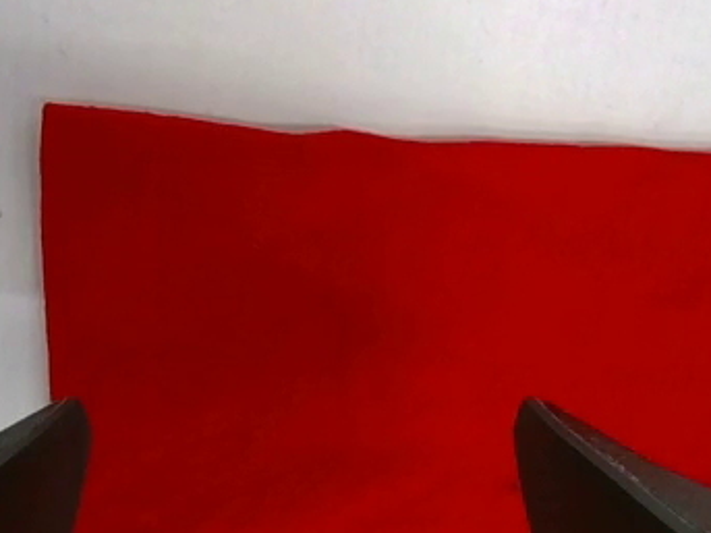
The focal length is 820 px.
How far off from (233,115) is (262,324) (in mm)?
45

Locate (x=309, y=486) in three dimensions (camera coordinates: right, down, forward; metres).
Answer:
(-0.011, 0.051, 0.186)

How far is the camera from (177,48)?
6.57 inches

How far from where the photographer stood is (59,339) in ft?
0.541

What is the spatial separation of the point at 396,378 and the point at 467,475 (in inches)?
1.27

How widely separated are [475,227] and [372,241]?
2.6cm

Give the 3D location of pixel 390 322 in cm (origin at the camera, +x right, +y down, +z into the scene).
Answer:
(0.8, 1.3, 18.9)

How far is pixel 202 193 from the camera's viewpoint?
6.74 inches

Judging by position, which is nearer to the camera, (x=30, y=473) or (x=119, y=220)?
(x=30, y=473)

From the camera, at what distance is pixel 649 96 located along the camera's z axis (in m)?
0.205

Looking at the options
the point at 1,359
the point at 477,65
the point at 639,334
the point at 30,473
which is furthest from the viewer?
the point at 639,334

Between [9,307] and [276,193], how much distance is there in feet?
0.198

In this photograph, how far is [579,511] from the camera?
0.116 m

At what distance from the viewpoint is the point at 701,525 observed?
8.8 centimetres

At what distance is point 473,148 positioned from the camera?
19.0cm

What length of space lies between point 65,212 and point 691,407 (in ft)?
0.543

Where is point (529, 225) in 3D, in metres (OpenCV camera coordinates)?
(0.041, -0.010, 0.197)

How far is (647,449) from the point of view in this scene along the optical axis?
216 mm

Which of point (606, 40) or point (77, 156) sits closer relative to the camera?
point (77, 156)

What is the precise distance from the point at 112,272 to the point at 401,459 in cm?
8.0

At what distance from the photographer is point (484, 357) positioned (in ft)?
0.648

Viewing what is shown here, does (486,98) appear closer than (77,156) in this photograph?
No

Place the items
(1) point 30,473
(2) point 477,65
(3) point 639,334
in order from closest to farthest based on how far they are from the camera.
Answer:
1. (1) point 30,473
2. (2) point 477,65
3. (3) point 639,334
